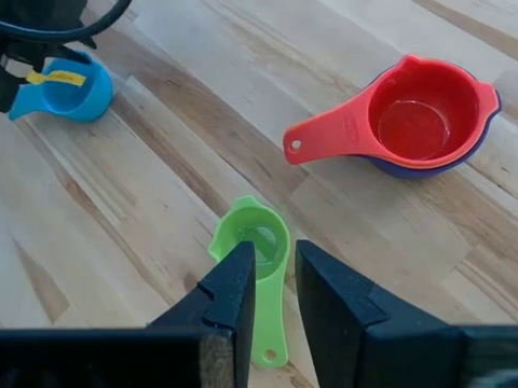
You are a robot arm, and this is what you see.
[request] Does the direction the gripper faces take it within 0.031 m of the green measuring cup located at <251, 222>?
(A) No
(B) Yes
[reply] (A)
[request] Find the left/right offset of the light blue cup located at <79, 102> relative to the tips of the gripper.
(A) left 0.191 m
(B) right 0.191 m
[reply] (A)
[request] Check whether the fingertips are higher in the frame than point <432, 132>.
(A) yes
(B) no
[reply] (B)
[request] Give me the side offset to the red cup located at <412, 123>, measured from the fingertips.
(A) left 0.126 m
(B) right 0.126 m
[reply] (B)
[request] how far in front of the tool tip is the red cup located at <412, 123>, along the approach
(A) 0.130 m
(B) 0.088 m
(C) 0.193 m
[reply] (C)
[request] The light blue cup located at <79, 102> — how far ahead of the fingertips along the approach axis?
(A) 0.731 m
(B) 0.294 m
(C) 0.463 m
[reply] (B)
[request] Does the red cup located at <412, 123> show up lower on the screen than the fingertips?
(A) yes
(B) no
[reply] (B)
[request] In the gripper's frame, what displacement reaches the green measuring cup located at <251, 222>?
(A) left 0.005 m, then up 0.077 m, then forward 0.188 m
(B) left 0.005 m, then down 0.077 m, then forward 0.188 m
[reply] (B)
